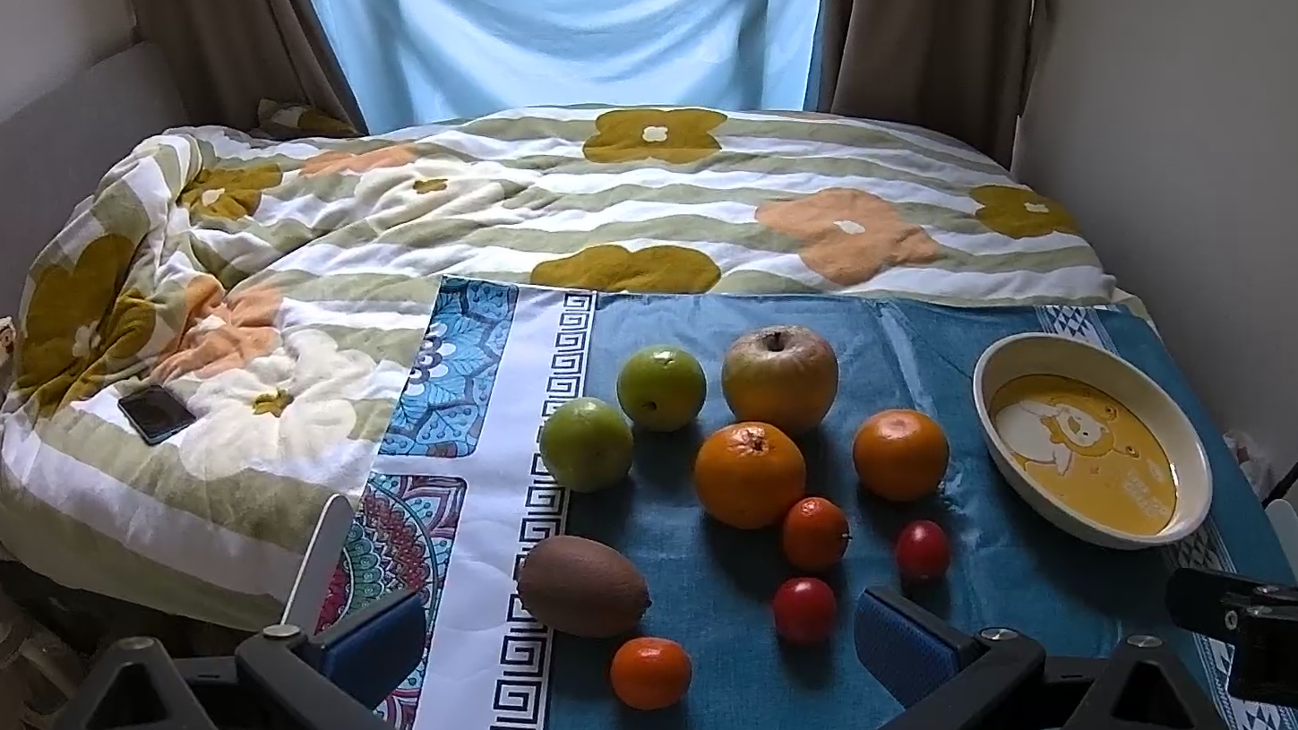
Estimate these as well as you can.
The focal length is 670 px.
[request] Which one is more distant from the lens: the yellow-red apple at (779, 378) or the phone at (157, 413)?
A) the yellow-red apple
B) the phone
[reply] B
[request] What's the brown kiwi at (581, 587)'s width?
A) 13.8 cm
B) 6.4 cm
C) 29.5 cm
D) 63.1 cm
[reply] B
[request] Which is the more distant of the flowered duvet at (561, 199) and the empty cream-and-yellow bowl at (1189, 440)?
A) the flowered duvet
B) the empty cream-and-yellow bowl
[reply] A
